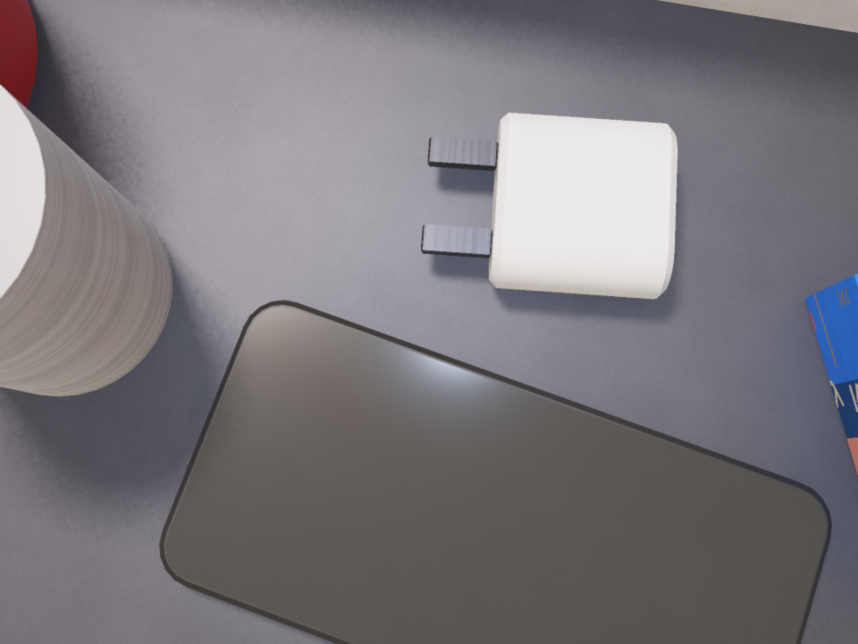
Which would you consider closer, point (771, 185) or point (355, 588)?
point (355, 588)

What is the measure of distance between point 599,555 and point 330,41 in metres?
0.145

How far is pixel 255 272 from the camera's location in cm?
23.4

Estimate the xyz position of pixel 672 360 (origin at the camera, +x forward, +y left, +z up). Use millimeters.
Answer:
(230, -60, -10)

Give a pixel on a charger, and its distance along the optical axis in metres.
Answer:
[569, 205], 0.215 metres

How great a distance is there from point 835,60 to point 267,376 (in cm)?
16.6

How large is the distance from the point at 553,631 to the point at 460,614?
0.070 ft

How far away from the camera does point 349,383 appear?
221 mm

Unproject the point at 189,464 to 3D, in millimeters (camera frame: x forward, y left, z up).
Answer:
(219, 56, -33)

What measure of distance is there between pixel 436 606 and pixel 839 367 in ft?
0.361

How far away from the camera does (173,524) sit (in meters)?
0.216

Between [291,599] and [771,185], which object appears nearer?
[291,599]

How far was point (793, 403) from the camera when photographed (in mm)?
228

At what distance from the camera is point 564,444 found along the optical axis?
0.717 feet

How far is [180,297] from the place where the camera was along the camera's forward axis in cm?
23.3

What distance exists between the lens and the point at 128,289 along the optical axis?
7.93 inches

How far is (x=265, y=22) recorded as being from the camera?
245 millimetres
